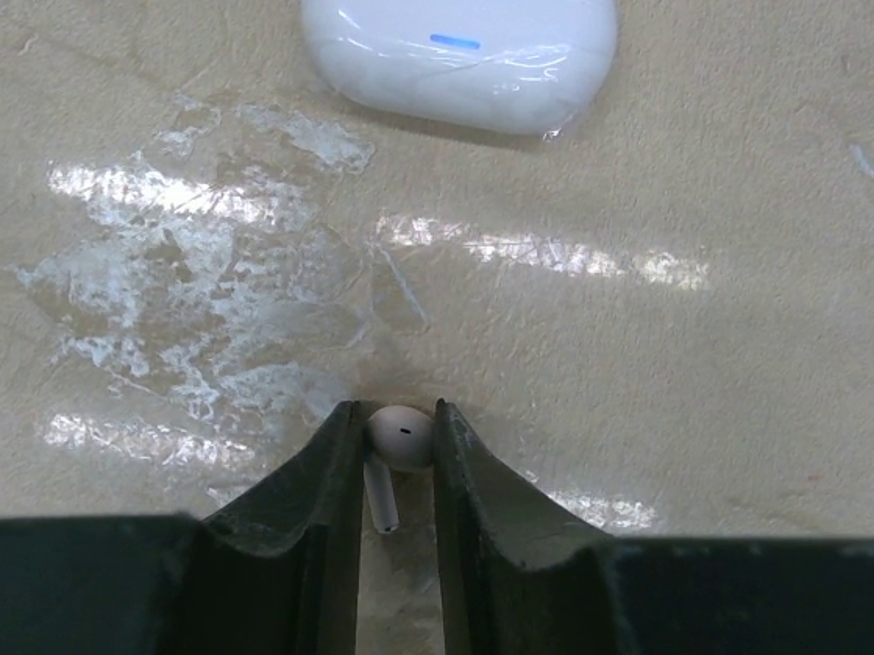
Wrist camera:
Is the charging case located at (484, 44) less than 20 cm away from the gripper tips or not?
yes

